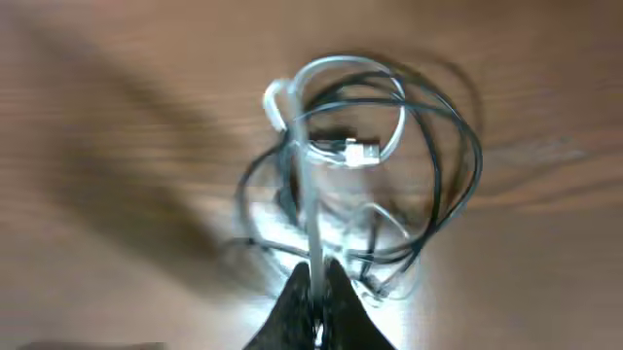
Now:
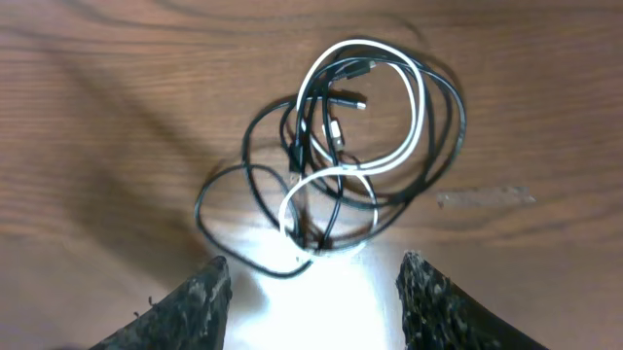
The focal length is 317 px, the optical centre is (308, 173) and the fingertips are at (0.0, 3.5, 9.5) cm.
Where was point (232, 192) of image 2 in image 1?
[226, 163]
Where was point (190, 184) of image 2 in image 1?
[177, 157]
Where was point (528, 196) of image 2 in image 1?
[572, 150]
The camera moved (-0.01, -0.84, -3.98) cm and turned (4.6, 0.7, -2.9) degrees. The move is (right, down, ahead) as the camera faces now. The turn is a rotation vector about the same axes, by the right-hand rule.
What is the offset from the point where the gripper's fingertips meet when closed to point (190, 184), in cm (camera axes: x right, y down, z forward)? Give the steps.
Match in image 1: (177, 157)
Lens distortion: small
Without the rotation = (177, 157) rotated by (-4.6, -0.7, 2.9) degrees = (173, 176)
Shift in x = 173 - 190 = -17 px
Pixels from centre = 173 - 308 = -135 px
Depth = (focal length * move right - pixels from centre * move ahead) / shift = (317 * (-0.01) - (-135) * (-3.98)) / (-17) = (-3.17 - 537.3) / (-17) = -540.47 / (-17) = 31.8 cm
Right of the camera = (x - centre x) * depth / focal length = (190 - 308) * 31.8 / 317 = -11.8 cm
Down from the camera = (y - centre y) * depth / focal length = (184 - 173) * 31.8 / 317 = 1.1 cm
Offset = (right, down, depth) - fingertips = (-11.8, 1.1, 31.8) - (0.0, 3.5, 9.5) = (-11.8, -2.4, 22.3) cm
Between the fingers? no
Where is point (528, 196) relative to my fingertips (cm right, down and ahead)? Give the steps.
Match in image 1: (572, 150)
Lens distortion: small
Without the rotation = (572, 150) rotated by (-4.6, -0.7, 2.9) degrees = (565, 189)
Shift in x = 565 - 528 = 37 px
Pixels from centre = 565 - 308 = 257 px
Depth = (focal length * move right - pixels from centre * move ahead) / shift = (317 * (-0.01) - 257 * (-3.98)) / 37 = (-3.17 - (-1022.86)) / 37 = 1019.69 / 37 = 27.6 cm
Right of the camera ≈ 19.4 cm
Down from the camera ≈ 2.0 cm
Offset = (right, down, depth) - fingertips = (19.4, 2.0, 27.6) - (0.0, 3.5, 9.5) = (19.4, -1.5, 18.1) cm
Between the fingers? no
